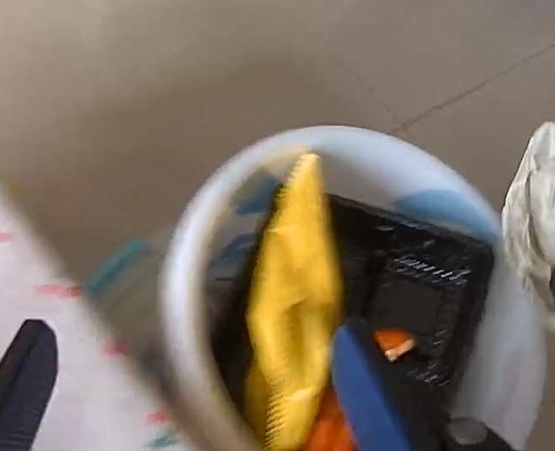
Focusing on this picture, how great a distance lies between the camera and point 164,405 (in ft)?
0.57

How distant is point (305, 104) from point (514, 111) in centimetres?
52.9

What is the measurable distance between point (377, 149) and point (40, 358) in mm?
251

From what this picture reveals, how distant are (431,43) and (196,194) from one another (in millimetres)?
669

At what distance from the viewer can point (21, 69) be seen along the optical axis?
0.60 m

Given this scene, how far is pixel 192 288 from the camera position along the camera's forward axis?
208 mm

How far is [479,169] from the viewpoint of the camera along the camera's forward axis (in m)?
0.85

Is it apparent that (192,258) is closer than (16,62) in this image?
Yes

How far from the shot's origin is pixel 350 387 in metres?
0.10

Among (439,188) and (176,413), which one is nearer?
(176,413)

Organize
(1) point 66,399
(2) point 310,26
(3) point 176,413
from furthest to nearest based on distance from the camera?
(2) point 310,26 → (3) point 176,413 → (1) point 66,399

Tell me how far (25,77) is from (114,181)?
0.20 meters

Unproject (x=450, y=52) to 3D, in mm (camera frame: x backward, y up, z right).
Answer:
(-1017, 353, 373)

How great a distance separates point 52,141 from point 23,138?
0.116ft

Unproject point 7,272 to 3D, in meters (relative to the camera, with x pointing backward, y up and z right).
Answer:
(-0.172, -0.018, -0.098)

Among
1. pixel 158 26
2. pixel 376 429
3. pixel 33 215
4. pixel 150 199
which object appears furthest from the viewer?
pixel 158 26

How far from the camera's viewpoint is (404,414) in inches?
3.30

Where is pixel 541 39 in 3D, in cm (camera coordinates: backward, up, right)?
(-130.4, 51.4, 78.3)

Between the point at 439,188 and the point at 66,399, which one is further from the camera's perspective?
the point at 439,188

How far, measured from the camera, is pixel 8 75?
0.59 meters

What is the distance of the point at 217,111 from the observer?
68.5cm

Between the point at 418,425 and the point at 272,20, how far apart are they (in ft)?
2.78

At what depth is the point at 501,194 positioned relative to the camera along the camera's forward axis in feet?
2.74
